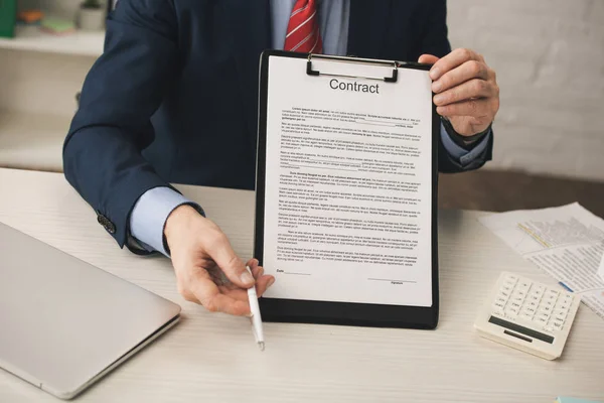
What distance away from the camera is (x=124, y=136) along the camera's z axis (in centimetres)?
117

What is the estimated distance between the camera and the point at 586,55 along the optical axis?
8.91 feet

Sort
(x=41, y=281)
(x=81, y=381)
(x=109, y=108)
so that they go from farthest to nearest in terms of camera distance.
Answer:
(x=109, y=108)
(x=41, y=281)
(x=81, y=381)

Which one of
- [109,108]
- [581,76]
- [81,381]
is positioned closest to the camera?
[81,381]

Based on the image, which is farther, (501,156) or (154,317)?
(501,156)

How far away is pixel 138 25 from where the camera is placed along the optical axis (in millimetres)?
1266

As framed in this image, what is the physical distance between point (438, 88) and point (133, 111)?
1.82 ft

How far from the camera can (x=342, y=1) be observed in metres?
1.34

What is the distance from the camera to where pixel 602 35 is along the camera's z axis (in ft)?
8.86

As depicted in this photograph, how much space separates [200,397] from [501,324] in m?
0.43

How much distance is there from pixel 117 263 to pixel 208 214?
0.21 m

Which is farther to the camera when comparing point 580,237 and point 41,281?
point 580,237

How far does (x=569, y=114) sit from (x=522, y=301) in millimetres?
2072

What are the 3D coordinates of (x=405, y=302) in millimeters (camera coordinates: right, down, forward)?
(142, 140, 933)

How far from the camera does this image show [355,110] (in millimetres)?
962

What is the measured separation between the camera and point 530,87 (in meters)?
2.77

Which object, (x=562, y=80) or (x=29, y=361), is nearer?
(x=29, y=361)

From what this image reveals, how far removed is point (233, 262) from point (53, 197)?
0.43 meters

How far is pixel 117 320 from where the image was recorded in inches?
32.7

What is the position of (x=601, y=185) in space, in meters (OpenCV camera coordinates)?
(1.30, -0.07, 2.95)

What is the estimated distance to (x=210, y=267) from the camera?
0.91 meters

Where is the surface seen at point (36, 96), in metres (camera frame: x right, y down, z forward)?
(-0.90, -0.36, 2.29)

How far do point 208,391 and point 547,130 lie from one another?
8.00ft
